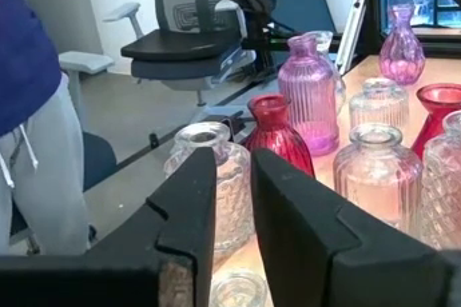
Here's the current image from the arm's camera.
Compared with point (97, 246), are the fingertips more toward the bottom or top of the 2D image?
top

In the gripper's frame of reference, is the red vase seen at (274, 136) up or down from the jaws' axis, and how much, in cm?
down 10.9cm

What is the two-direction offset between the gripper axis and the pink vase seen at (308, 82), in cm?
right 10.8cm / down 9.7cm

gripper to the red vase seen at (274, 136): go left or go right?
right

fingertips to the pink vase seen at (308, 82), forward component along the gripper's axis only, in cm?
33.9cm

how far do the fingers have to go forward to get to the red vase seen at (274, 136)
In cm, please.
23.3cm

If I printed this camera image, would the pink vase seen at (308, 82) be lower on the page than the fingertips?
no

